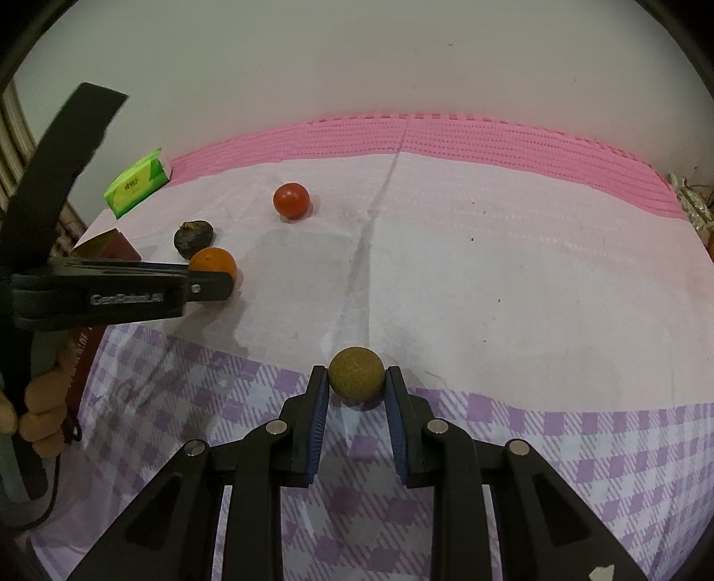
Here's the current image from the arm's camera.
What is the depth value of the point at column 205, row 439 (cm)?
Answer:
12.6 cm
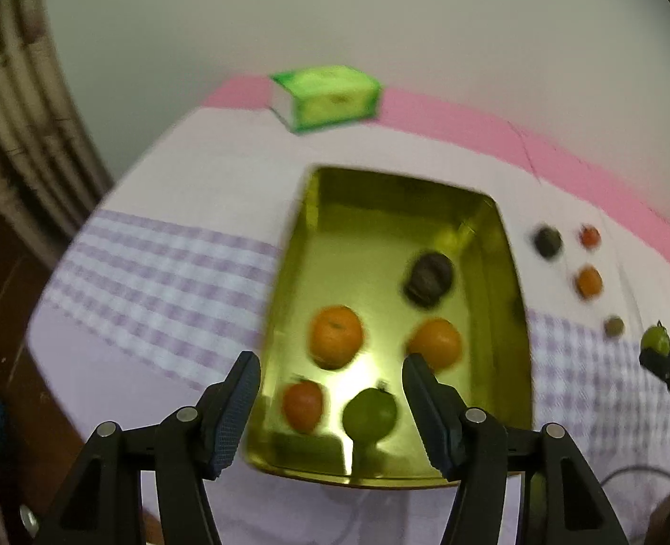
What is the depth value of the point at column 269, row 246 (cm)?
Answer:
25.3 cm
